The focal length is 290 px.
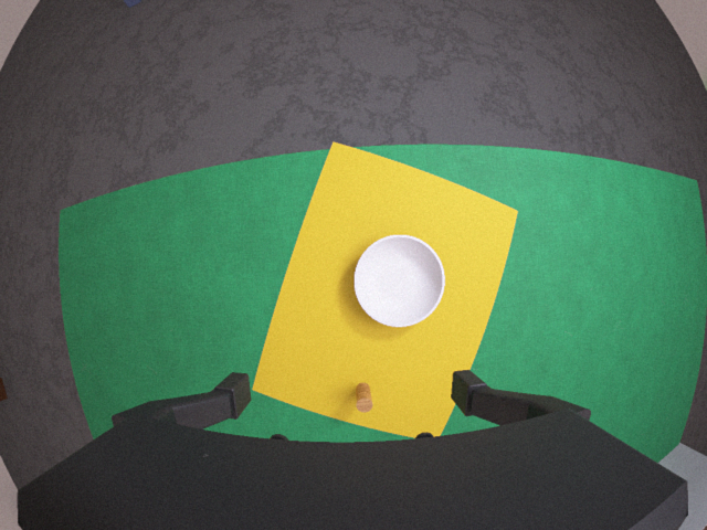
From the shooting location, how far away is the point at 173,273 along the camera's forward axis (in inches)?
16.98

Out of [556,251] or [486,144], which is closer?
[556,251]

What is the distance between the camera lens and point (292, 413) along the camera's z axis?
43.0 cm

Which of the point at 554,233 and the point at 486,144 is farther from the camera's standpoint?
the point at 486,144

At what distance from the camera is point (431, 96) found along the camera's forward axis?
1.07m

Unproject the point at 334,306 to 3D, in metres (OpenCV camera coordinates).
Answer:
(-0.029, 0.062, 0.433)

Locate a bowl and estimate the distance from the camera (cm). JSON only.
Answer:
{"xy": [399, 281], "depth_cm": 43.0}

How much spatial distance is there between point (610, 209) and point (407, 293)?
48.7cm

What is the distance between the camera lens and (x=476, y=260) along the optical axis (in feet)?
1.43

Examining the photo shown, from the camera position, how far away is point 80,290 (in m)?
0.43

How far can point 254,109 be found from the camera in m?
1.06

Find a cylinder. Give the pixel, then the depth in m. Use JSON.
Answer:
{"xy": [363, 398], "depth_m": 0.373}

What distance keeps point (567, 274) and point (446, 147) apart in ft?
1.04

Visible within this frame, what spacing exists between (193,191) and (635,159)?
211.1 centimetres

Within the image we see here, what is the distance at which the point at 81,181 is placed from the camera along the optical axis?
1.05 m

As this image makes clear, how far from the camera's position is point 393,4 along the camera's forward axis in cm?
107.4

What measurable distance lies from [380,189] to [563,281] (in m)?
0.37

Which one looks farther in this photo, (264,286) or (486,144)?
(486,144)

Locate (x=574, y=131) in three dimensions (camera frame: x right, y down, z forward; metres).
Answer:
(1.118, -0.672, 1.073)
